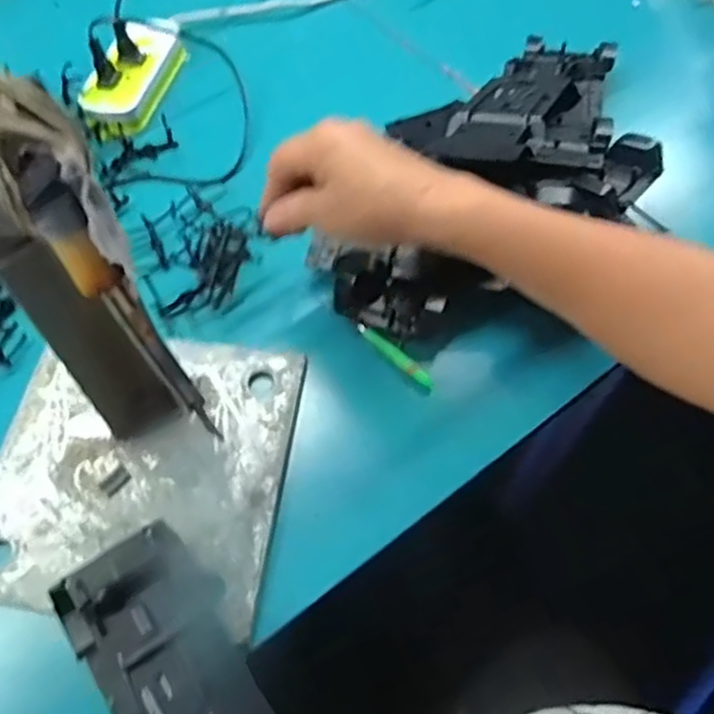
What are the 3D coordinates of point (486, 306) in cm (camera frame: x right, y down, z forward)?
(9.0, -3.6, 47.6)

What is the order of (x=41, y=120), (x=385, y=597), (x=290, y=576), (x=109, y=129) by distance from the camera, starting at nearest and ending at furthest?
(x=41, y=120)
(x=290, y=576)
(x=109, y=129)
(x=385, y=597)

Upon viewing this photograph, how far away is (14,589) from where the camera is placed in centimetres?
39.8

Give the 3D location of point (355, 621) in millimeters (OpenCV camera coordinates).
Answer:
(-5, 261, 663)

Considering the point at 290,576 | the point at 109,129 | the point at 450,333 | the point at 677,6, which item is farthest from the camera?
the point at 677,6

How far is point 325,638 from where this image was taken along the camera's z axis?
652mm

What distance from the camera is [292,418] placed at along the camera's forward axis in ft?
1.498

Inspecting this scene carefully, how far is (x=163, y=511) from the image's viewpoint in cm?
42.3

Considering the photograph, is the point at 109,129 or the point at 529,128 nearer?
the point at 529,128

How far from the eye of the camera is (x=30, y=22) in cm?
71.5

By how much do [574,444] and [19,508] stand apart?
1.638 feet

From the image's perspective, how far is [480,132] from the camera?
1.714ft

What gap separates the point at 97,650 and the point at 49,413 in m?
0.179

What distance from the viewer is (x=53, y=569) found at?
1.321 feet

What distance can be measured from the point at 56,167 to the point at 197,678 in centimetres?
26.8

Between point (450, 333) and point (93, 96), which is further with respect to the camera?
point (93, 96)

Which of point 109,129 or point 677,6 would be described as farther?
point 677,6

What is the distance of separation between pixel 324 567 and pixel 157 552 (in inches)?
4.08

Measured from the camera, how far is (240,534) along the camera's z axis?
0.412 metres

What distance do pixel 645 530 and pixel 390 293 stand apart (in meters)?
0.352

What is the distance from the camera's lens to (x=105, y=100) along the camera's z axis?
1.968ft

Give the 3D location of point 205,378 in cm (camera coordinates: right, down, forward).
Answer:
(-11.0, 1.6, 47.2)

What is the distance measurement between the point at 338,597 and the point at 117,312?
1.499 ft
